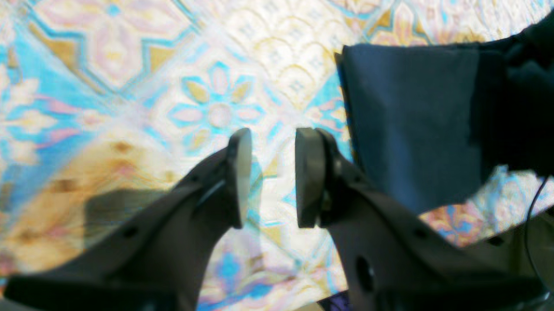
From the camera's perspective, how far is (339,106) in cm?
20.4

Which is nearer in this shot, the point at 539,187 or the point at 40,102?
the point at 40,102

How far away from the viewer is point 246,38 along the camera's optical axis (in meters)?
0.173

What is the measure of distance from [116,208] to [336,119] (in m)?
0.171

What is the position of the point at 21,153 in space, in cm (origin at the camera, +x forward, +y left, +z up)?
(12.3, 13.9, 0.2)

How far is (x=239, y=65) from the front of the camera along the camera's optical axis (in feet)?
0.558

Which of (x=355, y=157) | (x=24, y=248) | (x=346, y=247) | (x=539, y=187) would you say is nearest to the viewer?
(x=346, y=247)

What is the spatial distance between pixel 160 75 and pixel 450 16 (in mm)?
310

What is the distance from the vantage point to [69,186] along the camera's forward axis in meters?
0.131

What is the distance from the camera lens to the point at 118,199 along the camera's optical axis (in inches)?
5.51

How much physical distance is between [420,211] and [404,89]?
4.71 inches

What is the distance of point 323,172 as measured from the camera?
89 mm

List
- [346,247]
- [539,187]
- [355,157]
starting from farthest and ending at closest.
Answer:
1. [539,187]
2. [355,157]
3. [346,247]

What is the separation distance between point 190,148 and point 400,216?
132 millimetres

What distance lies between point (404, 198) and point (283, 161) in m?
0.126

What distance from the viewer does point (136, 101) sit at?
14.5 centimetres

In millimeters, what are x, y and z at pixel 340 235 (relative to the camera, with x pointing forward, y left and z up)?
(91, -23, -30)

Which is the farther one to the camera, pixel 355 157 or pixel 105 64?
pixel 355 157

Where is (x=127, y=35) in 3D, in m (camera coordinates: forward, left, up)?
(0.144, 0.095, 0.076)

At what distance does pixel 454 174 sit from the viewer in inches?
9.86

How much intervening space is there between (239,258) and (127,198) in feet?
0.274

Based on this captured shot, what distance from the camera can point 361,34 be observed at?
0.702 ft

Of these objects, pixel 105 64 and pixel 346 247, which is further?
pixel 105 64
